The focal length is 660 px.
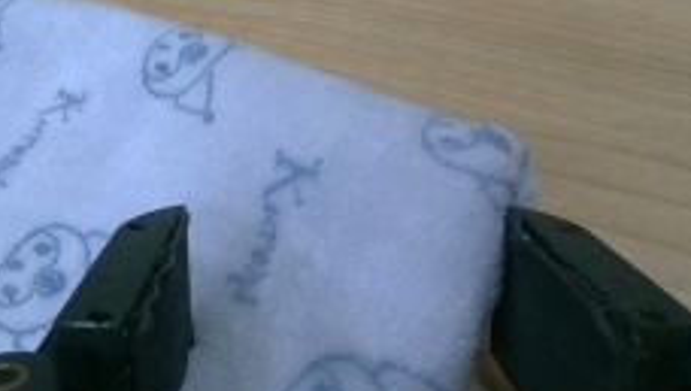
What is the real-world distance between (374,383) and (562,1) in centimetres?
11.0

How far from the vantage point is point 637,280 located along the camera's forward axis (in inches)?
2.95

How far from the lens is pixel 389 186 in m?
0.101

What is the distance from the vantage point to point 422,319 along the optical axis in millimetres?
90

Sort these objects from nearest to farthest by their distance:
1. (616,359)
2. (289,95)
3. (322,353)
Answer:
(616,359), (322,353), (289,95)

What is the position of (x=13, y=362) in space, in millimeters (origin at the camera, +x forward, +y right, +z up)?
(62, -33, -16)

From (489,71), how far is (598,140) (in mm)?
28

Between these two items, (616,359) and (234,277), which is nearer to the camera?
(616,359)

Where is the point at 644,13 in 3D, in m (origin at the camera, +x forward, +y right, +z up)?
(0.154, 0.066, 0.040)

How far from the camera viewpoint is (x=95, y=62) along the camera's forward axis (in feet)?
0.433

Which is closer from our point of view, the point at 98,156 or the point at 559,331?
the point at 559,331

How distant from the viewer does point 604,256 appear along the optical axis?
0.262 feet

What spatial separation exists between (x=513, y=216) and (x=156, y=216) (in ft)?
0.167

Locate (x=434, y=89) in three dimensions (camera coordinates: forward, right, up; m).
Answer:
(0.149, 0.019, 0.023)

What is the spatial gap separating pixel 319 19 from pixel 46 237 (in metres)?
0.087

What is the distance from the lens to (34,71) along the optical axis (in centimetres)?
13.4

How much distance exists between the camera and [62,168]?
11.9 centimetres

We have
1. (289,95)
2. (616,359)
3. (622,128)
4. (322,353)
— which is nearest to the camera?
(616,359)

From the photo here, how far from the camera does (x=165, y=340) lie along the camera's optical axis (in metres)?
0.074

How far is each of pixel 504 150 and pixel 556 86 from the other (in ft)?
0.154

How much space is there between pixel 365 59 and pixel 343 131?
0.052 metres

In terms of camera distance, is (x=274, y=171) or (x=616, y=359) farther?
(x=274, y=171)

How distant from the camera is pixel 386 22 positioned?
161 millimetres
